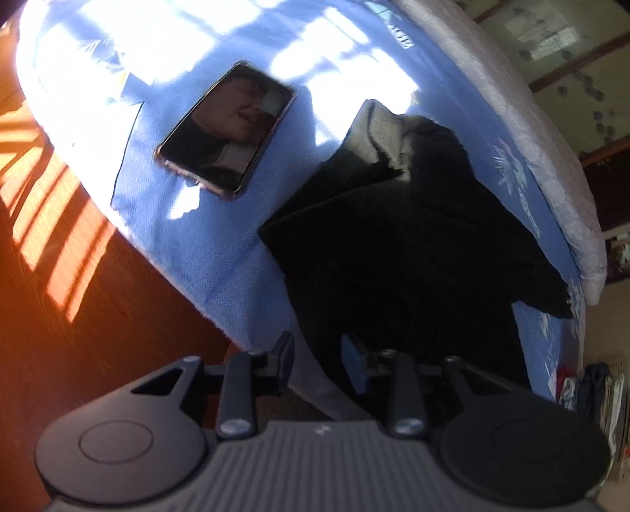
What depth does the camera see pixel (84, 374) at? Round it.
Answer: 45 cm.
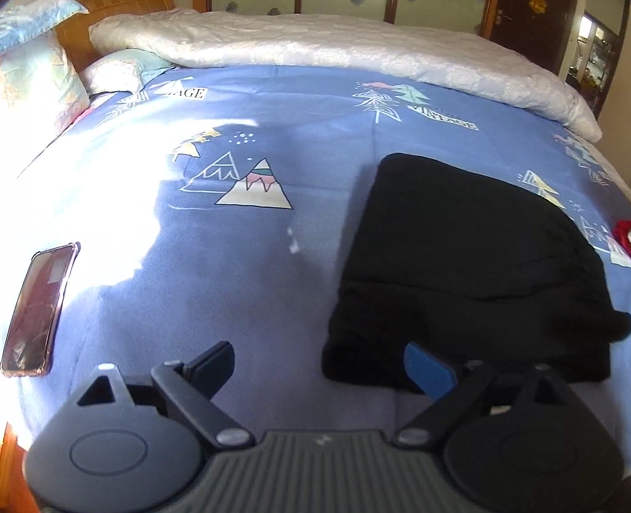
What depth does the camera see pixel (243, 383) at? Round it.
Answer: 20 cm.
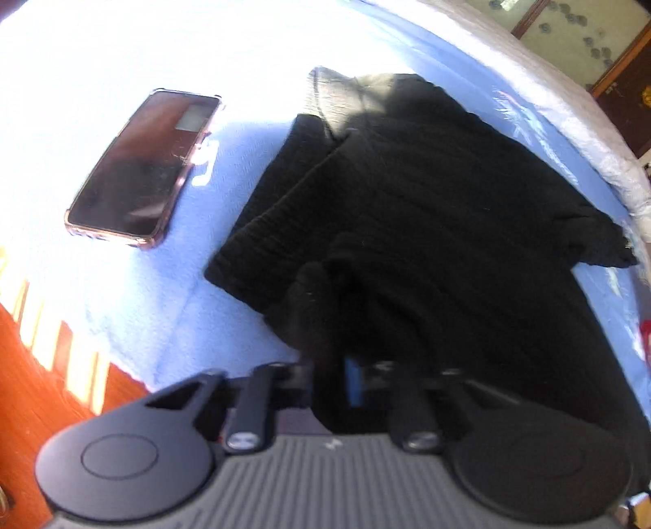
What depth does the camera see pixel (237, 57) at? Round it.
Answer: 26 cm.
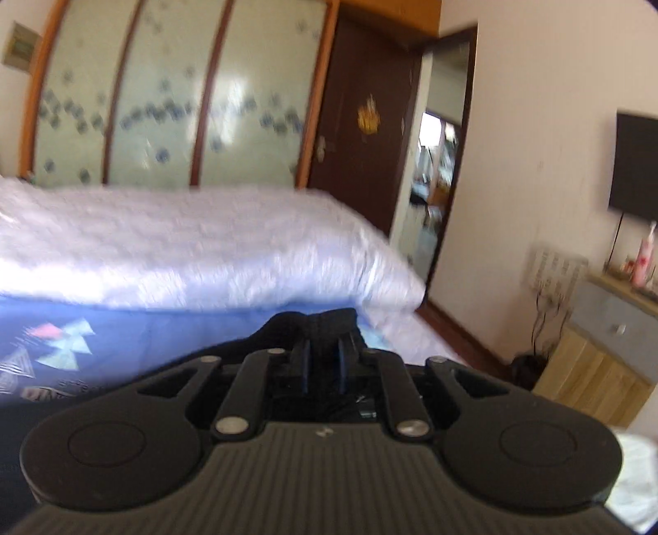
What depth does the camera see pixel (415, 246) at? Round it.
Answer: 269 cm.
